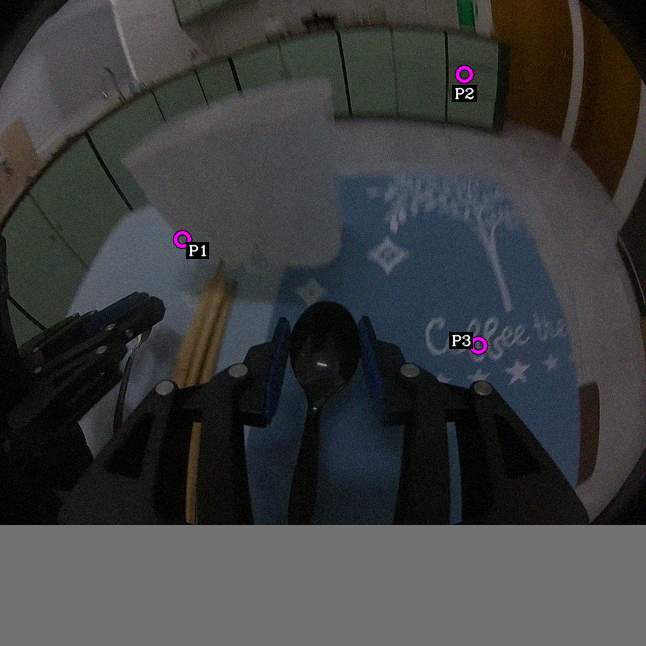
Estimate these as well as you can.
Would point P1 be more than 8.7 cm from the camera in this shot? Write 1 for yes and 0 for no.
1

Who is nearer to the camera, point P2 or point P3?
Point P3

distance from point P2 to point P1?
190 cm

